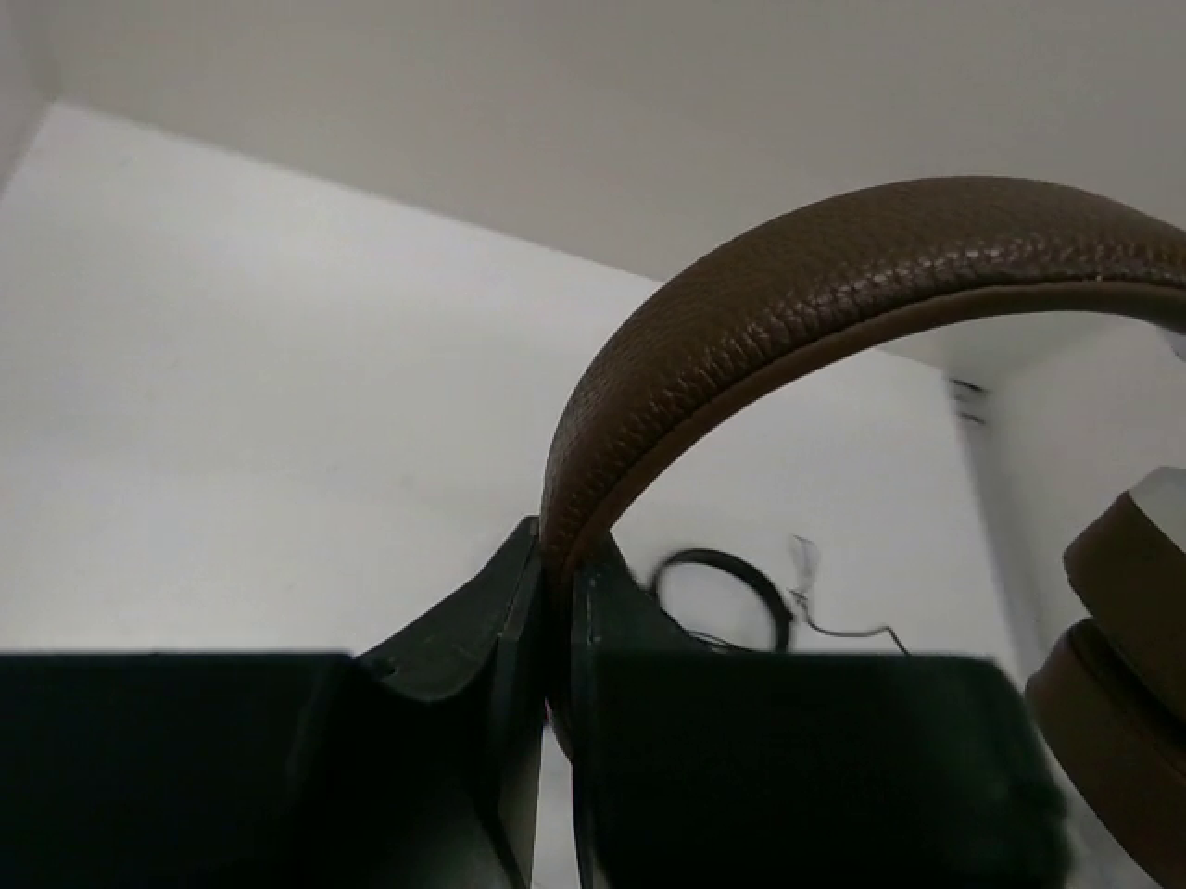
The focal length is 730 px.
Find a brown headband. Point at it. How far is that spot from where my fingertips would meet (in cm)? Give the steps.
Where the fingertips would meet: at (563, 532), depth ≈ 14.9 cm
Brown headband: at (849, 273), depth ≈ 9.0 cm
Forward = object depth − fingertip depth = 9.0 − 14.9 = -5.9 cm
Right of the fingertips ≈ 3.8 cm
Down from the fingertips ≈ -3.9 cm
Total distance = √(forward² + right² + down²) = √((-5.9)² + 3.8² + (-3.9)²) = 8.0 cm
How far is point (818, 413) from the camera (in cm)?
87.2
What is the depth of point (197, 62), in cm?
63.2
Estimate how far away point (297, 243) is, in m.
0.683
